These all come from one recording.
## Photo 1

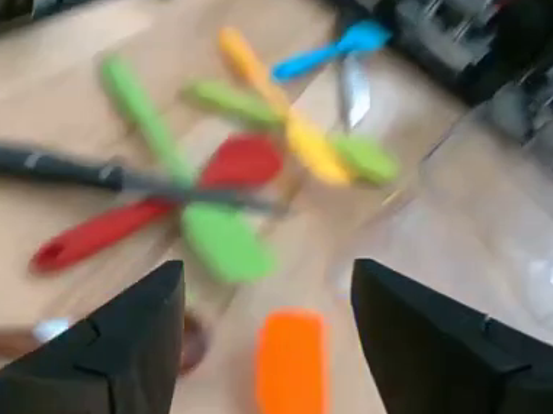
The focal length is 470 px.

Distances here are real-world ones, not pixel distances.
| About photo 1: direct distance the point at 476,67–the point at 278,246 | 0.45 metres |
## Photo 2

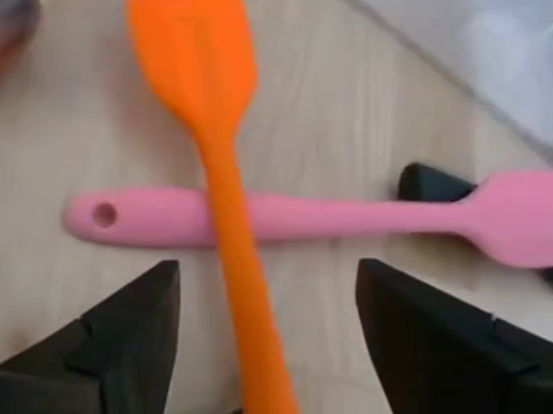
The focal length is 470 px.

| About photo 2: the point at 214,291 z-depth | 0.15 metres |
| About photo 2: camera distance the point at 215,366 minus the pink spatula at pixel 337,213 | -0.02 metres |
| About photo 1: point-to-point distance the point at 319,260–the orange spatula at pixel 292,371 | 0.11 metres |
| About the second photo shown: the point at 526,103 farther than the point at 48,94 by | 0.13 metres |
